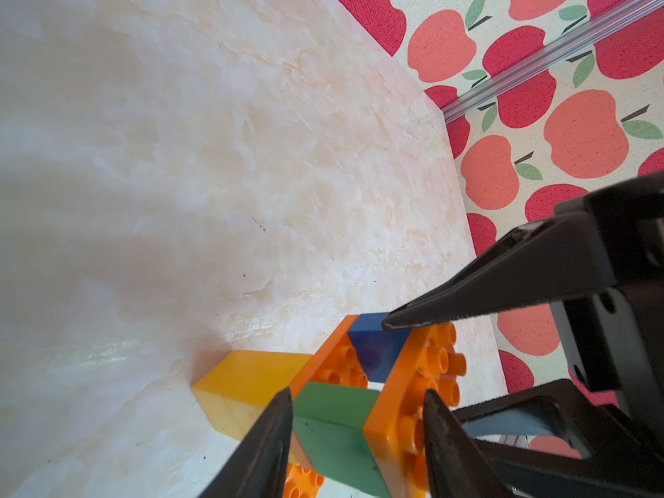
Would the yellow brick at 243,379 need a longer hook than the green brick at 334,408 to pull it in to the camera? yes
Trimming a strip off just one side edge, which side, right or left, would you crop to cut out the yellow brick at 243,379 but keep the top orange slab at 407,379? left
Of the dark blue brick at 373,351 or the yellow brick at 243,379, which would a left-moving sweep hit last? the yellow brick
